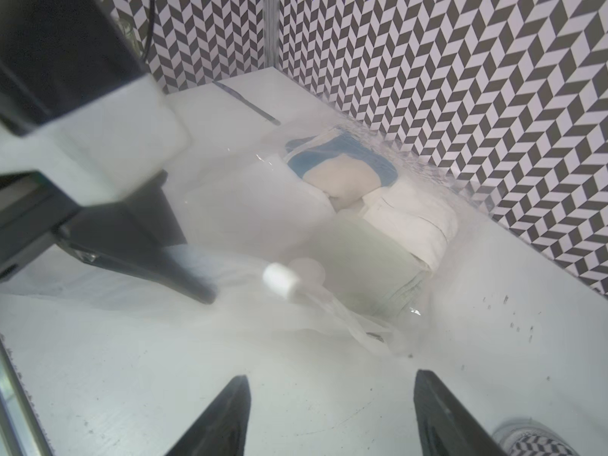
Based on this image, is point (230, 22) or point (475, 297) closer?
point (475, 297)

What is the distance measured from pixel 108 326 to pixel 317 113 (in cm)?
59.6

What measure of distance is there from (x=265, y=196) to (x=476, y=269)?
409 mm

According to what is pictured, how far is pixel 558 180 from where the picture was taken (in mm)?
423

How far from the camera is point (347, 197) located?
0.51m

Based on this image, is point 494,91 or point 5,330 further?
point 494,91

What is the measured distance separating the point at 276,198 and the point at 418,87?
0.35 metres

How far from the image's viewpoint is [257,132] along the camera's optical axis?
578 millimetres

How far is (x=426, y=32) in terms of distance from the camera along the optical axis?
464 millimetres

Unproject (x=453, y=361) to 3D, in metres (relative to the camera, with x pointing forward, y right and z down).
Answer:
(0.363, 0.215, 0.180)

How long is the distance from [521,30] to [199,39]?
0.62m

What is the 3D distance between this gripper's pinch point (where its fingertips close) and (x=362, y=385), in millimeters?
270

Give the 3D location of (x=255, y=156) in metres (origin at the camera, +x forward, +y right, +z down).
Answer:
(0.525, -0.099, -0.136)

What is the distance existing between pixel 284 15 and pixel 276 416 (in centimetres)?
81.2

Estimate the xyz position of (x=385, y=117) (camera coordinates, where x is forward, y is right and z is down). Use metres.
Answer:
(0.586, 0.186, -0.235)

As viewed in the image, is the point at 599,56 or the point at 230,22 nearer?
the point at 599,56

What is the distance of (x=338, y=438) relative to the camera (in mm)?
284

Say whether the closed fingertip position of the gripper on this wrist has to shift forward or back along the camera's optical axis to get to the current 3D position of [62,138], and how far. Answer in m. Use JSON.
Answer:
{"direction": "back", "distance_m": 0.033}

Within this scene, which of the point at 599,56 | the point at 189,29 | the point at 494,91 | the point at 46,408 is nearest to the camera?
the point at 46,408

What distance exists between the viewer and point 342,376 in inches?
12.51

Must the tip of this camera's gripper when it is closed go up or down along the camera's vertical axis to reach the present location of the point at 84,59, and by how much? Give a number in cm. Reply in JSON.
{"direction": "up", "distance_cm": 9.0}

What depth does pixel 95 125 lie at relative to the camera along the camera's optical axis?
0.07 meters

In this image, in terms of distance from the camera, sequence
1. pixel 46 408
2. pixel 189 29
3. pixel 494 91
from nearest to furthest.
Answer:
pixel 46 408
pixel 494 91
pixel 189 29

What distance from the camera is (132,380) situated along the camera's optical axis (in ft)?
0.92

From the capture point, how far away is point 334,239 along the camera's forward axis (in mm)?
425

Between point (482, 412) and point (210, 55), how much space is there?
33.10 inches

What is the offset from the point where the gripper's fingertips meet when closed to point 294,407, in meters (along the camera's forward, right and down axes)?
(0.198, -0.016, 0.142)
